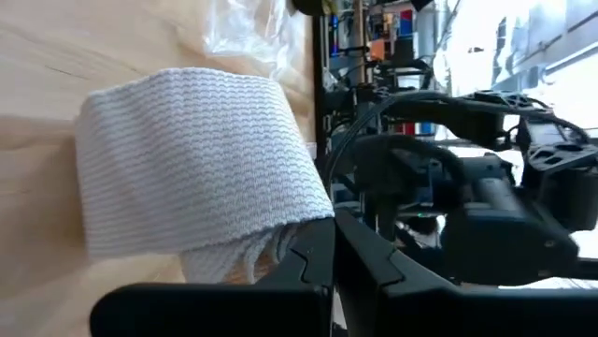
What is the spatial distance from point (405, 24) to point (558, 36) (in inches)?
76.03

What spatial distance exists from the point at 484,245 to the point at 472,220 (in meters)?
0.021

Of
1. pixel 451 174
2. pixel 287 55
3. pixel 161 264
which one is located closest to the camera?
pixel 161 264

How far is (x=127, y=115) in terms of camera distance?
12.6cm

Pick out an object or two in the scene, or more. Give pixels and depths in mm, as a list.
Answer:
- roll (197, 159): 118 mm

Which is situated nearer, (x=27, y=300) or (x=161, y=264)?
(x=27, y=300)

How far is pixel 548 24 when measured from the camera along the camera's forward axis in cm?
361.3

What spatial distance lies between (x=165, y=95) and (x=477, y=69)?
458.6cm

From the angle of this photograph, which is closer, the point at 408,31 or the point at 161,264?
the point at 161,264

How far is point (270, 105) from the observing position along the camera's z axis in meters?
0.130

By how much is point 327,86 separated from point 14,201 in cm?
64.7

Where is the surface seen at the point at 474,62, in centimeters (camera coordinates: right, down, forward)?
(221.8, -140.0, 385.1)

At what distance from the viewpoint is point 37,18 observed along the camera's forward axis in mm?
152

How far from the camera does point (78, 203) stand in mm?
171

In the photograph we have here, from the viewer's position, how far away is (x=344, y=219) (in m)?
0.095

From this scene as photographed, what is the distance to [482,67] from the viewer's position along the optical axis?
3851mm

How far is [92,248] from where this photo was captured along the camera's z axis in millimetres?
143

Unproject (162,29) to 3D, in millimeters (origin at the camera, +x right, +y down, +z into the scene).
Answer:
(-109, -111, 235)
